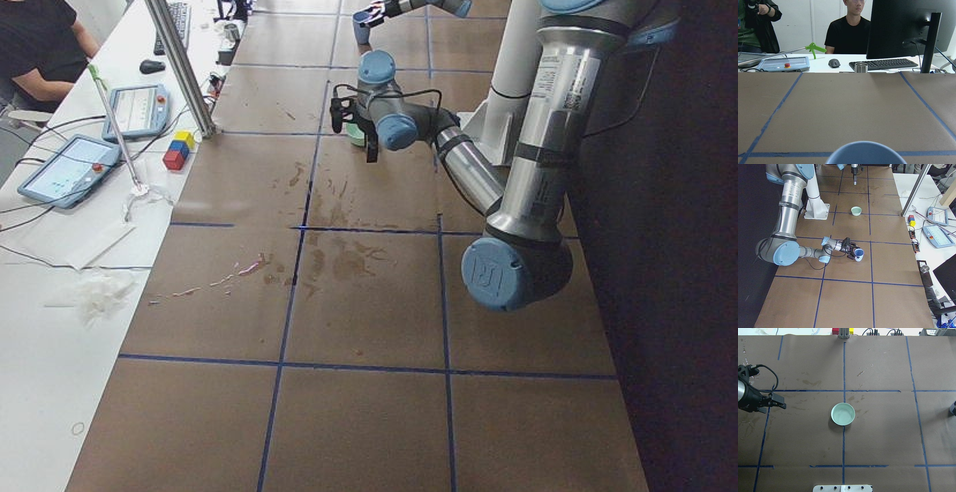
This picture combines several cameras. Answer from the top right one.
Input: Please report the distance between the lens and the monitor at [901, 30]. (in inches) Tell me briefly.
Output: The camera sees the monitor at [901, 30] at a depth of 27.4 inches.
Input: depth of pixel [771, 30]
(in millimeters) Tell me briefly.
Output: Relative to the camera, pixel [771, 30] sits at a depth of 1614 millimeters.
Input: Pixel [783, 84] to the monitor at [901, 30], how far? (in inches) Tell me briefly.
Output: The vector from pixel [783, 84] to the monitor at [901, 30] has a length of 21.1 inches.
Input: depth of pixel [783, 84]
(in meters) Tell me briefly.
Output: The depth of pixel [783, 84] is 0.541 meters.
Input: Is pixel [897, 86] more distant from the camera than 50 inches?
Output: No
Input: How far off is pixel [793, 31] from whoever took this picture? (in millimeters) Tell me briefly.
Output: The z-distance from the camera to pixel [793, 31] is 2400 millimeters.
